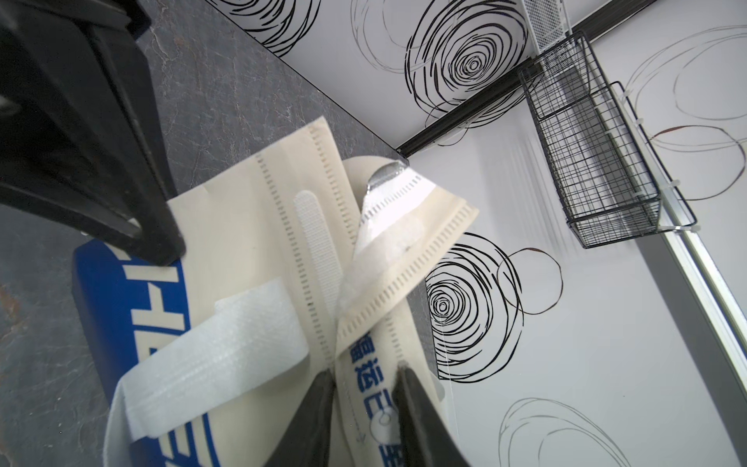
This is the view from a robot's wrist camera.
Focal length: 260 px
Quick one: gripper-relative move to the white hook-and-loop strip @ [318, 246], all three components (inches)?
Left 0.7 inches; up 1.7 inches; forward 0.7 inches.

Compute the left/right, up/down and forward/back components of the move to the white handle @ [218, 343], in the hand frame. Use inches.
Left 2.2 inches; up 0.3 inches; forward 0.3 inches.

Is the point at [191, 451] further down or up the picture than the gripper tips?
Down.

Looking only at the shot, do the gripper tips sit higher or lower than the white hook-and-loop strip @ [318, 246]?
Lower.

